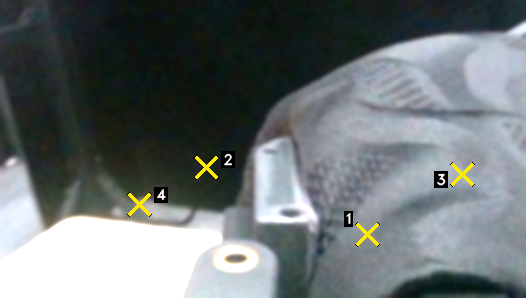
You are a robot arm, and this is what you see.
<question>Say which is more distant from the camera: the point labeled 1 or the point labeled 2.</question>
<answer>The more distant is the point labeled 2.</answer>
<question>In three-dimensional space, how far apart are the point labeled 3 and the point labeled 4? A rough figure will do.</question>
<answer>Just about 6 feet.</answer>
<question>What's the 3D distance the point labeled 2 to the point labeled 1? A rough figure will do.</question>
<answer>About 5 feet, straight-line.</answer>
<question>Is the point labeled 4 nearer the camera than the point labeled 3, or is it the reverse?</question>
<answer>The point labeled 3 is nearer.</answer>
